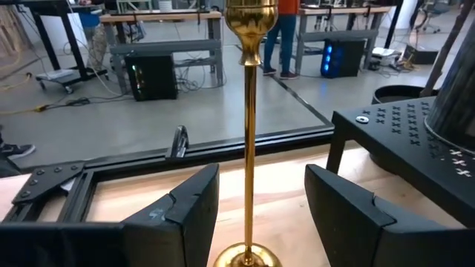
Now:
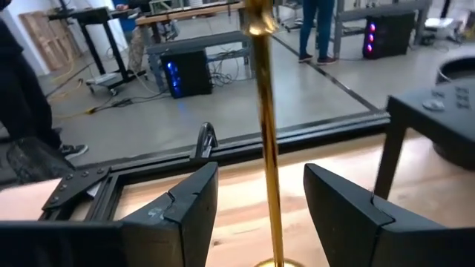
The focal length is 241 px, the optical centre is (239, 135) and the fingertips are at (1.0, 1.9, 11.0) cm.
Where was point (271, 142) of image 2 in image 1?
[251, 144]
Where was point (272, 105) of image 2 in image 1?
[254, 113]
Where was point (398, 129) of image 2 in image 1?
[340, 138]
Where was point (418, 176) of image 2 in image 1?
[358, 177]
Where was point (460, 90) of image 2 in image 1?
[380, 110]
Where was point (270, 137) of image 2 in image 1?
[251, 140]
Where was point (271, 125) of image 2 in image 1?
[252, 131]
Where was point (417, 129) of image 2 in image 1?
[355, 139]
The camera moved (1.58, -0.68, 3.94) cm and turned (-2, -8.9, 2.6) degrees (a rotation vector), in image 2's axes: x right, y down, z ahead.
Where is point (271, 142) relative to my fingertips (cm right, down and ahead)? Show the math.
Match in image 1: (251, 144)
Lens distortion: small
Without the rotation = (251, 144) rotated by (2, 8.9, -2.6) degrees = (289, 134)
Parallax in x = 289 - 271 = 18 px
Pixels from centre = 289 - 239 = 50 px
Depth = (focal length · move right - pixels from centre · move ahead) / parallax = (241 · 1.58 - 50 · 3.94) / 18 = (380.78 - 197) / 18 = 183.78 / 18 = 10.2 cm
Right of the camera = (x - centre x) · depth / focal length = (271 - 239) · 10.2 / 241 = 1.4 cm
Down from the camera = (y - centre y) · depth / focal length = (142 - 135) · 10.2 / 241 = 0.3 cm
From the fingertips = (right, down, depth) - fingertips = (1.4, 0.3, 10.2) - (1.0, 1.9, 11.0) = (0.4, -1.6, -0.8) cm
Is that point where the fingertips would close? maybe
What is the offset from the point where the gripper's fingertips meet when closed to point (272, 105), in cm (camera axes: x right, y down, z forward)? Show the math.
Match in image 1: (254, 113)
Lens distortion: small
Without the rotation = (254, 113) rotated by (2, 8.9, -2.6) degrees = (291, 102)
Parallax in x = 291 - 272 = 19 px
Pixels from centre = 291 - 239 = 52 px
Depth = (focal length · move right - pixels from centre · move ahead) / parallax = (241 · 1.58 - 52 · 3.94) / 19 = (380.78 - 204.88) / 19 = 175.9 / 19 = 9.3 cm
Right of the camera = (x - centre x) · depth / focal length = (272 - 239) · 9.3 / 241 = 1.3 cm
Down from the camera = (y - centre y) · depth / focal length = (105 - 135) · 9.3 / 241 = -1.2 cm
From the fingertips = (right, down, depth) - fingertips = (1.3, -1.2, 9.3) - (1.0, 1.9, 11.0) = (0.3, -3.1, -1.7) cm
Is that point where the fingertips would close? no
